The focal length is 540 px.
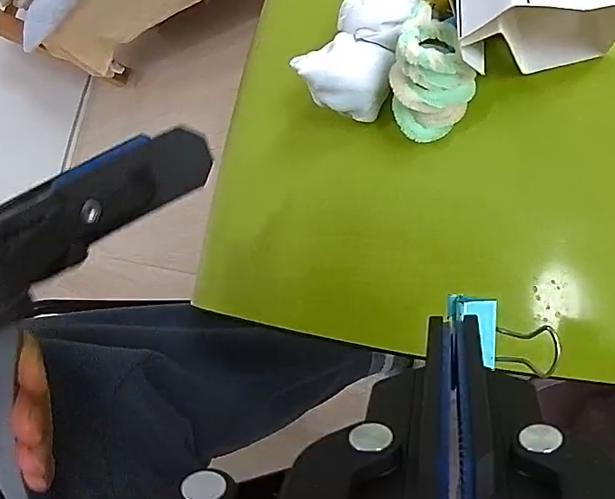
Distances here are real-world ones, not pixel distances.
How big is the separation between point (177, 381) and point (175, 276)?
84.8 cm

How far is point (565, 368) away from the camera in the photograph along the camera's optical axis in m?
0.155

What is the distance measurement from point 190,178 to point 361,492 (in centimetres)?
9.9

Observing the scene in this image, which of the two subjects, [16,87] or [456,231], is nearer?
[456,231]

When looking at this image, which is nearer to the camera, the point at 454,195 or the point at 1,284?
the point at 1,284

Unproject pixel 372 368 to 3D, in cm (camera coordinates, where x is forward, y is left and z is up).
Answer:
(54.0, -6.4, -12.3)

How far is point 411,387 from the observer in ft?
0.324

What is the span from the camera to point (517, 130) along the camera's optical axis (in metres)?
0.184

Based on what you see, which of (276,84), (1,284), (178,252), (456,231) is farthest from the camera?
(178,252)

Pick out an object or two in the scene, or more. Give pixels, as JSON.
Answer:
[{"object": "light-blue binder clip", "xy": [491, 333]}]

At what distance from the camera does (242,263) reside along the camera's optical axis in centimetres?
29.3

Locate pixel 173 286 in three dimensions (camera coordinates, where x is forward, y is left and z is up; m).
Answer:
(1.169, 0.301, -0.084)

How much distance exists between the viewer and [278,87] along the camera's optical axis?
0.303 meters

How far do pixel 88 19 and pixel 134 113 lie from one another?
0.374 m

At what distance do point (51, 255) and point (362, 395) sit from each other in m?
0.635

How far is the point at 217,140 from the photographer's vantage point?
1132 mm

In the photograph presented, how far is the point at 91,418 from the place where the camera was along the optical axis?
29.1 centimetres

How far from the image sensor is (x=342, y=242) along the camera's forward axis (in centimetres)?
24.0
